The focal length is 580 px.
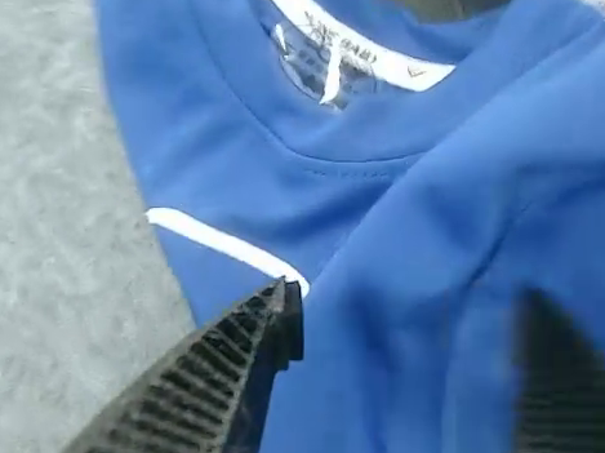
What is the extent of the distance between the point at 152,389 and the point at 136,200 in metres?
0.128

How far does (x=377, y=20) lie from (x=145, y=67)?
86mm

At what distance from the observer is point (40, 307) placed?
0.700 feet

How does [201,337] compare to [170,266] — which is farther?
[170,266]

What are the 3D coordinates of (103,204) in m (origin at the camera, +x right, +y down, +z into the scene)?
(-0.071, -0.008, 0.216)

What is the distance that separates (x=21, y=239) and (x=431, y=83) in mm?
155

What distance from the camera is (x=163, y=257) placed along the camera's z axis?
21.0 centimetres

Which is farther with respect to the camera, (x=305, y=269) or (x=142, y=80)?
(x=142, y=80)

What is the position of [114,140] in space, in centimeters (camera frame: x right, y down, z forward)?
(-6.9, -3.2, 21.9)

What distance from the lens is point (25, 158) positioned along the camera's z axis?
0.222 m

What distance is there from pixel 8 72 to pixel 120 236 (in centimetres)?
7.9

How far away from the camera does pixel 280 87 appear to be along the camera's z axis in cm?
20.7

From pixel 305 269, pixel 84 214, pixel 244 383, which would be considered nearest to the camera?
pixel 244 383

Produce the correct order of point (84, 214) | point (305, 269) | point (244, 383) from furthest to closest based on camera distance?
point (84, 214), point (305, 269), point (244, 383)

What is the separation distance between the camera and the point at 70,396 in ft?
0.680

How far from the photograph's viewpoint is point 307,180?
192mm

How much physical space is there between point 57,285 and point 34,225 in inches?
0.95

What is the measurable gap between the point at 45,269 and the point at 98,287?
0.021 meters

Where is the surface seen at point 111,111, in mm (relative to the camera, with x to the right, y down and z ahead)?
(-70, -42, 221)

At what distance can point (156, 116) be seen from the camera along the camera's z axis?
21.5 centimetres

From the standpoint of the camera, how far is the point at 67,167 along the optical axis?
220 mm

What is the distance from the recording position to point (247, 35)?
0.694ft
